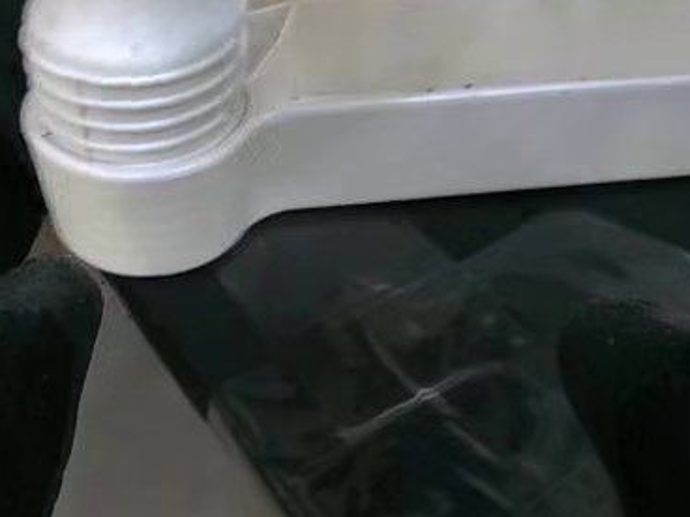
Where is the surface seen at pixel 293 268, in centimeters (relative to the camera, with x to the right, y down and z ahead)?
(-1.5, 0.3, 20.9)

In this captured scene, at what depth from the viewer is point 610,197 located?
23.7 centimetres

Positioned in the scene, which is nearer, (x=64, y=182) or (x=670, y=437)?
(x=670, y=437)

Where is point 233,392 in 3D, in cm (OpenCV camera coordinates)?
(-2.7, 3.2, 18.6)

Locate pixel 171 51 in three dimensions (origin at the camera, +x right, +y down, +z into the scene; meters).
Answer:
(-0.038, -0.045, 0.162)

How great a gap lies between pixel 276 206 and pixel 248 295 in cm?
3.0

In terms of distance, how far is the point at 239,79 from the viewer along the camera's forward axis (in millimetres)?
182

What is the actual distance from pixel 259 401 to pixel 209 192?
5.4 centimetres

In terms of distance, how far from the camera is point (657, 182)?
243mm

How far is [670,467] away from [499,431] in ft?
0.337

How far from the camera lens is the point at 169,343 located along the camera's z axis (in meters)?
0.194

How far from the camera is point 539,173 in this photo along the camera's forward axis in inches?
8.96

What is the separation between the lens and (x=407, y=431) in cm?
18.3

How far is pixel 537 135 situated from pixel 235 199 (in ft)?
0.284

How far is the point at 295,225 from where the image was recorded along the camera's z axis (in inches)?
8.59

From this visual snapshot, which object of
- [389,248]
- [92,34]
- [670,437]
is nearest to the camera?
[670,437]

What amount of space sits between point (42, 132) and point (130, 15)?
45 mm

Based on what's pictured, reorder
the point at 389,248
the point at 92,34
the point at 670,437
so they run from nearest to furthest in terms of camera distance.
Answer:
the point at 670,437, the point at 92,34, the point at 389,248

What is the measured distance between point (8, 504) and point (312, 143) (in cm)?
14.4

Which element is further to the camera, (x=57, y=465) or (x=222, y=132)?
(x=222, y=132)

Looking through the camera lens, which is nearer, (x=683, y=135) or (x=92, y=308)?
(x=92, y=308)

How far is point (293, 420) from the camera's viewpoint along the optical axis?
18.3cm

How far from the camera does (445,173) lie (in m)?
0.221
